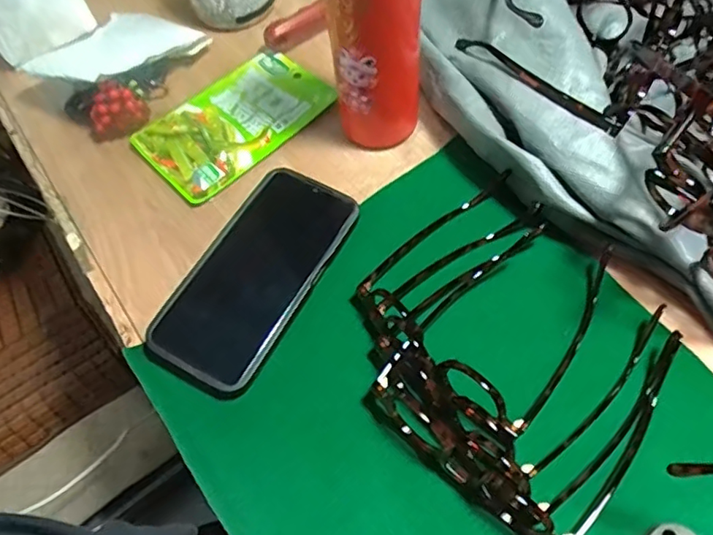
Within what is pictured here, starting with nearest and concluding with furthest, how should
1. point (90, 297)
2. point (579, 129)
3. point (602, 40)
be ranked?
point (579, 129), point (602, 40), point (90, 297)

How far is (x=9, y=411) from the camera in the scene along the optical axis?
81.1 cm

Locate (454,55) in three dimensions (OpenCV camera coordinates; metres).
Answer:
(0.075, -0.162, 0.433)

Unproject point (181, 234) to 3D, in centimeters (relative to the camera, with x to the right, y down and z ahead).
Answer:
(-13.8, -2.6, 44.8)

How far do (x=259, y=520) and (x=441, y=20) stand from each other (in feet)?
1.250

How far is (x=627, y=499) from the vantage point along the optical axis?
1.073ft

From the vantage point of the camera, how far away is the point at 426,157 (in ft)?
1.498

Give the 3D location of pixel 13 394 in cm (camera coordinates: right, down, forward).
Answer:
(-49.3, 18.2, 81.5)

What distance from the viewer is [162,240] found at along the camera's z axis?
0.449 meters

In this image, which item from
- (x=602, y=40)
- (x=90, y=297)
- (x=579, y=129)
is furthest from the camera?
(x=90, y=297)

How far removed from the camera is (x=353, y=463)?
0.342 m

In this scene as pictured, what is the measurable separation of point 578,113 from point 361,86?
0.150 meters

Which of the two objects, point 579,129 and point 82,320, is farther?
point 82,320

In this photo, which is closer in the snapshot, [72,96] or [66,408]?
[72,96]

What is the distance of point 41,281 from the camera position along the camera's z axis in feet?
2.882

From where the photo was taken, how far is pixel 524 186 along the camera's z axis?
1.326ft

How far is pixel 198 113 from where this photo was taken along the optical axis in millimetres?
493

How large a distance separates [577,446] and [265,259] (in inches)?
9.16

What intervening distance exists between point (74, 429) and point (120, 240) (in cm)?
53.6

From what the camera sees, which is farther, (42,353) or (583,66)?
(42,353)

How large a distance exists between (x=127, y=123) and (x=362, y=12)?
23.3cm

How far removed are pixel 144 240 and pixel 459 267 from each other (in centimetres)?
24.7

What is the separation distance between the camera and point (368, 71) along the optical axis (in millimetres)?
398
